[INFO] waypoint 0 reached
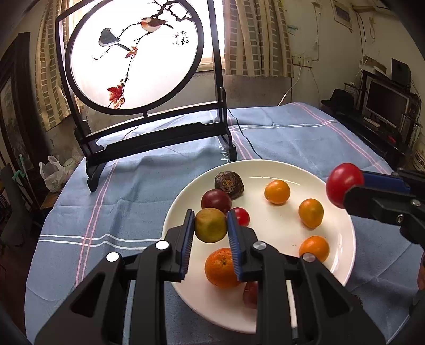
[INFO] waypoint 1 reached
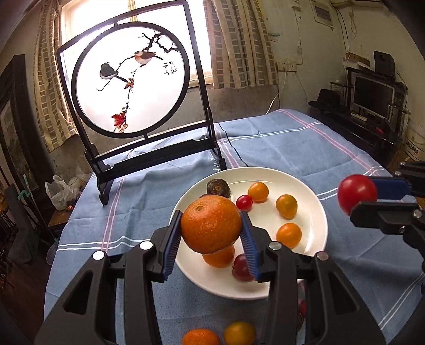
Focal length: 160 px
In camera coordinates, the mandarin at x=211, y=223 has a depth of 10 cm.
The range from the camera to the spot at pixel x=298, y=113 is 62 cm.
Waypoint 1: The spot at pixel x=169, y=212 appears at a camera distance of 32 cm.
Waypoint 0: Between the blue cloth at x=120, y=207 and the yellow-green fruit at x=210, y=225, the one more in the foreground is the yellow-green fruit.
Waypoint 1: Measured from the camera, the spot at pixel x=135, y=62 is 28 cm away.
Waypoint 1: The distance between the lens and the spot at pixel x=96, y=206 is 36 cm.
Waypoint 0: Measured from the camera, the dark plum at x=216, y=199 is 21 cm away.
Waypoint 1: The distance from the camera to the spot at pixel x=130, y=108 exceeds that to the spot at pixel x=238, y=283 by 16 cm.
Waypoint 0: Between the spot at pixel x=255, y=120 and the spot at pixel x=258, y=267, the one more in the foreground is the spot at pixel x=258, y=267.
